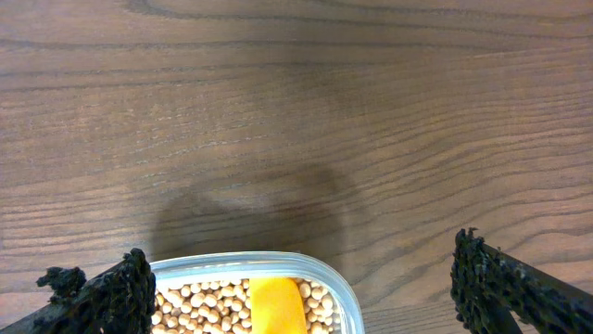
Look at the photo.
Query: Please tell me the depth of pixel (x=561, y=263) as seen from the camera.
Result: 9.8 inches from the camera.
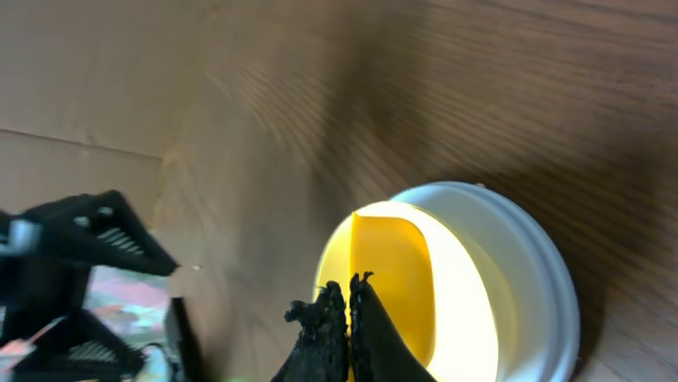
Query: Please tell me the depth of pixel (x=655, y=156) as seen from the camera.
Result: 6.6 inches from the camera.
